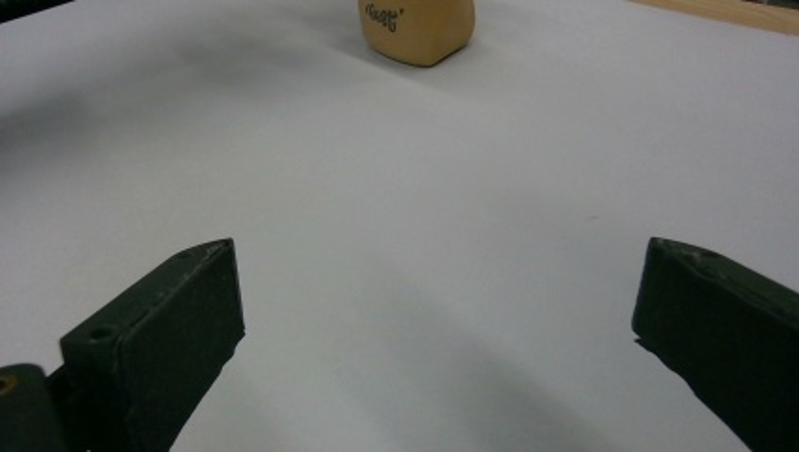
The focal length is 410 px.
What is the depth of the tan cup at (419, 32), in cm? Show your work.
Actual size ≈ 7.6 cm
Endpoints: (364, 32), (472, 32)
Apparent size = 472 - 364 = 108 px
Depth = focal length × actual size / apparent size = 410 × 7.6 / 108 = 28.9 cm
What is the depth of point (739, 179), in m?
0.19
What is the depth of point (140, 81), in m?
0.32
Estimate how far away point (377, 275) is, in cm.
17.5
